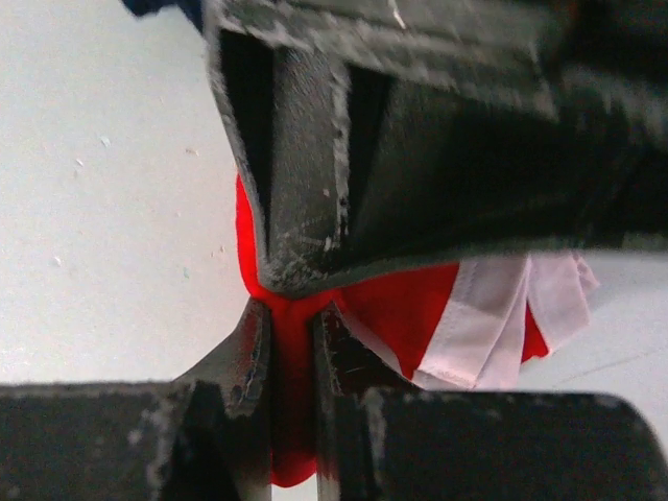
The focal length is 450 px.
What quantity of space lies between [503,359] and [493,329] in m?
0.016

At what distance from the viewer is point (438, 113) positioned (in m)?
0.072

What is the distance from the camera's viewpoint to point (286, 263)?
0.109 m

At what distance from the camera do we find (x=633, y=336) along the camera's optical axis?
20.3cm

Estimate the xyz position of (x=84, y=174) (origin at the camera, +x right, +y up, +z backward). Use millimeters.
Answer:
(-98, 30, -168)

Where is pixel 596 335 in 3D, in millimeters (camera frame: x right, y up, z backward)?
(112, -37, -202)

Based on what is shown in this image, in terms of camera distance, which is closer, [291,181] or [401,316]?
[291,181]

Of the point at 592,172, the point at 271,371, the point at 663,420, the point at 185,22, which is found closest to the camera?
the point at 592,172

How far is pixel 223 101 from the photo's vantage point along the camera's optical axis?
0.251 feet

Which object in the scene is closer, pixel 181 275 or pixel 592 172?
pixel 592 172

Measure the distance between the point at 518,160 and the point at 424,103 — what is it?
17mm

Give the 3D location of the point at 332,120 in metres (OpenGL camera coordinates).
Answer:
(0.000, 0.023, -0.081)

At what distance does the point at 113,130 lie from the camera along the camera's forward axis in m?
0.166

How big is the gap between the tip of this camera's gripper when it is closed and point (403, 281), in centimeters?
4.2

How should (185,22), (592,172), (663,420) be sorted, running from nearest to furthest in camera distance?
(592,172)
(185,22)
(663,420)

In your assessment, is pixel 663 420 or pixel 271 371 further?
pixel 663 420

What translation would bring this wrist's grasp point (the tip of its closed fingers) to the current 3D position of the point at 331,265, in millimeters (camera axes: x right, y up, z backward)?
(12, 14, 46)

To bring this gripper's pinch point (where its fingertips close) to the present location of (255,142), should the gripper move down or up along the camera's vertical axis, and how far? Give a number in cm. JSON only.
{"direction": "up", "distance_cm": 3.9}

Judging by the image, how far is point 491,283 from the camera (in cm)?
16.4

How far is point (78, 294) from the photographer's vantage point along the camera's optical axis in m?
0.177

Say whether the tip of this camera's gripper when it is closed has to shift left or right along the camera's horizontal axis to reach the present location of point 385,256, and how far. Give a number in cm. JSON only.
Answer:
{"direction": "right", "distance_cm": 2.4}

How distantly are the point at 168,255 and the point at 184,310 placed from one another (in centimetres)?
2.4

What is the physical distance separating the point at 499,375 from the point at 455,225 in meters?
0.116

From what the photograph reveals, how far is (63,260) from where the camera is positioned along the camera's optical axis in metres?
0.174

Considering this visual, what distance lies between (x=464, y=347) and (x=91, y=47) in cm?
17.7

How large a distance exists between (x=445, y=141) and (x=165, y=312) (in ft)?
0.480

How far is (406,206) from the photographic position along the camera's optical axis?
8.6 centimetres
